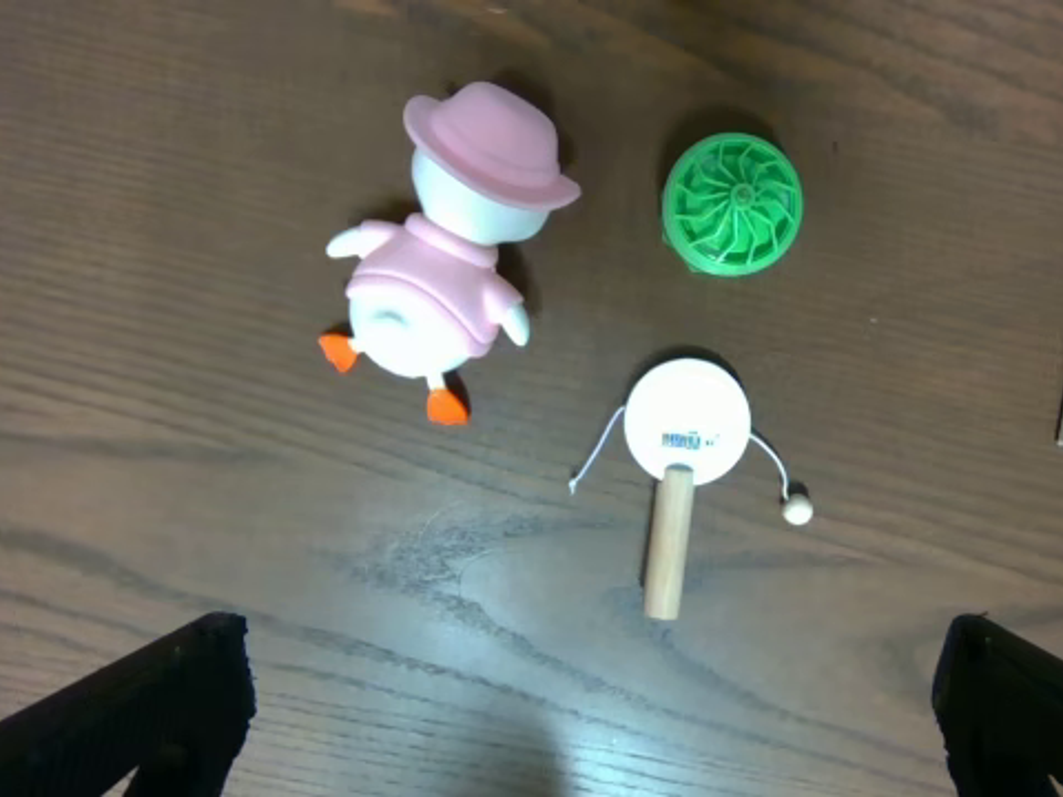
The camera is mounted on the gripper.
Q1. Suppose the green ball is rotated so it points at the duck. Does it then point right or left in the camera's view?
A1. left

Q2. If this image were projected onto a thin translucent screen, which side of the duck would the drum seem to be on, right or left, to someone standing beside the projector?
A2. right

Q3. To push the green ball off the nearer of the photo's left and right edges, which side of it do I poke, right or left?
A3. left

